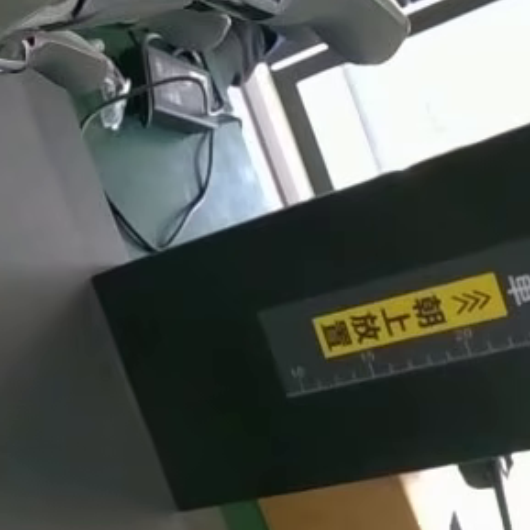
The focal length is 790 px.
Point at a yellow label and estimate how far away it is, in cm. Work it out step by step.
Location: (464, 303)
Edge pixels: (317, 339), (500, 294)
Size in the image = sqrt((500 - 317)^2 + (339 - 294)^2) = 188 px
Real size ≈ 8.8 cm
Distance from the camera = focal length * real size / size in the image = 790 * 8.8 / 188 = 37.0 cm
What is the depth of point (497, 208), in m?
0.346
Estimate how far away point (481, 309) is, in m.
0.354
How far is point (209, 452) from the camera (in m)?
0.431
